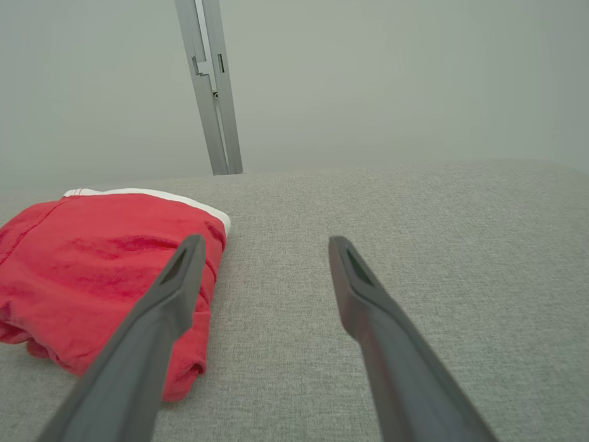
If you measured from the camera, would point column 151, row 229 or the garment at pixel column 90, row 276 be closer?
The garment at pixel column 90, row 276 is in front.

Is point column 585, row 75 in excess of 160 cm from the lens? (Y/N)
N

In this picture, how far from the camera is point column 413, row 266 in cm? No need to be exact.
I'd say 26 cm.

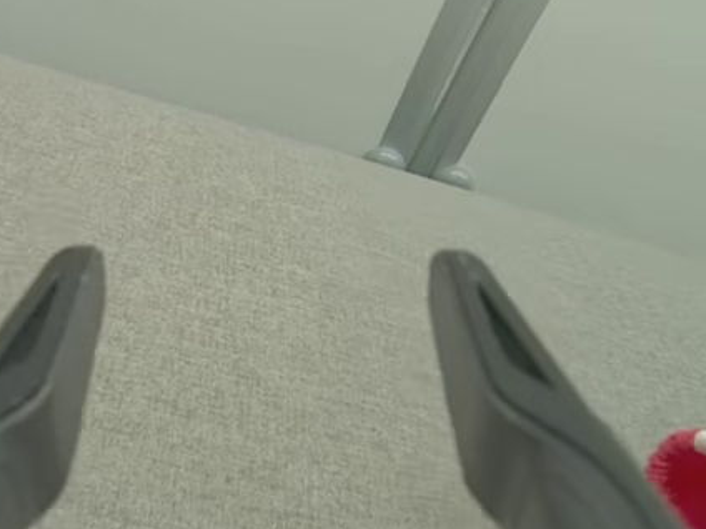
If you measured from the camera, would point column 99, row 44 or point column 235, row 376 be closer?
Point column 235, row 376 is in front.

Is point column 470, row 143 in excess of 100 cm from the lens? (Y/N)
N

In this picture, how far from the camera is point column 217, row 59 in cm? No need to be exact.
I'd say 66 cm.

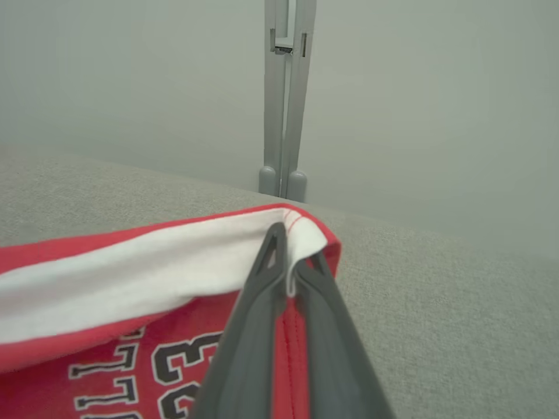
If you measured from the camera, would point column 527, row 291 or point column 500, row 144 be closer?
Point column 527, row 291 is in front.

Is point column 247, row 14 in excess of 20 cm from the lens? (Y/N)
Y

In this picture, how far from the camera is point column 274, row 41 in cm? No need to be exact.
I'd say 48 cm.

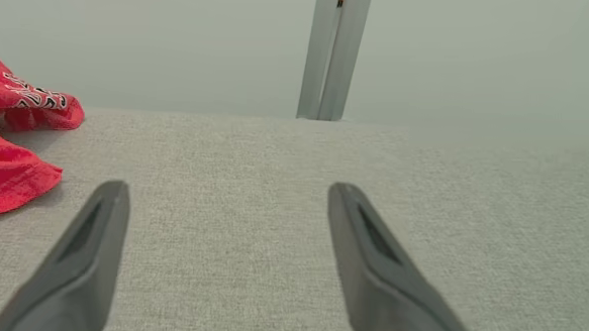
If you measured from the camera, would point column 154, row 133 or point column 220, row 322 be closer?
Point column 220, row 322 is in front.

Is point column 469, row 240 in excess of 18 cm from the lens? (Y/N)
Y

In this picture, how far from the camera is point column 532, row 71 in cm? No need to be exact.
I'd say 84 cm.

